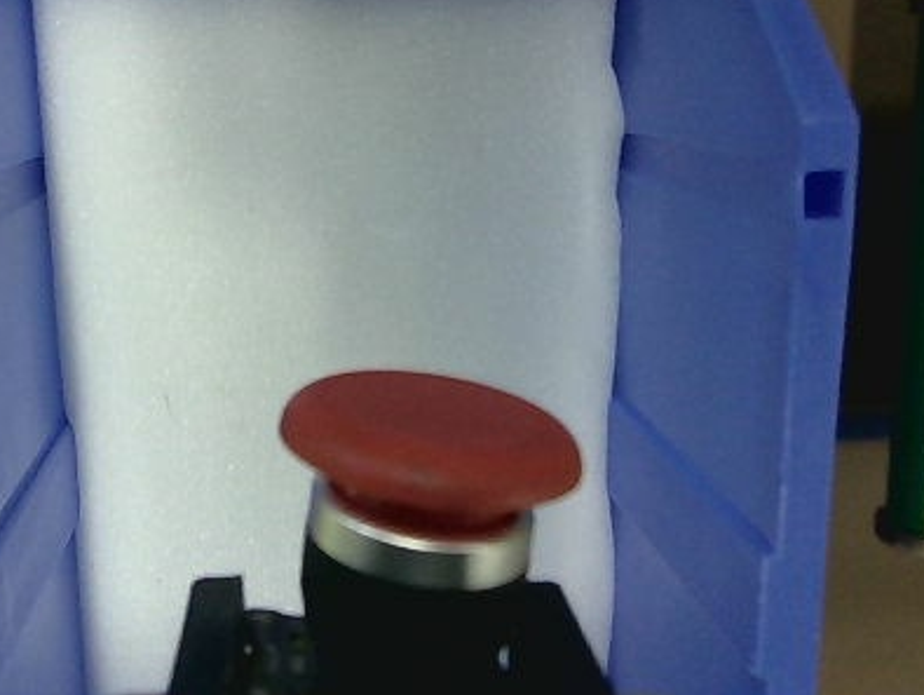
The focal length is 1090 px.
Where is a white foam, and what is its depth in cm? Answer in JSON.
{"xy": [324, 170], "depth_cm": 32.6}
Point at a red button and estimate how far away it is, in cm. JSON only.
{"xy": [427, 451], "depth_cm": 13.7}
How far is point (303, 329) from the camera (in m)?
0.34
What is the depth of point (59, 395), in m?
0.33
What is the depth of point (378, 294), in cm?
33.4
